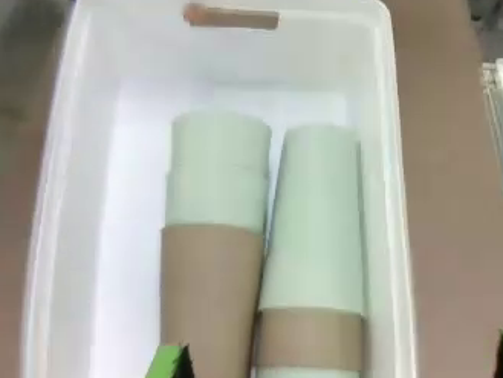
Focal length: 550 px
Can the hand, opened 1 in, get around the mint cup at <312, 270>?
No.
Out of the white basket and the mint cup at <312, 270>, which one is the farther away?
The white basket.
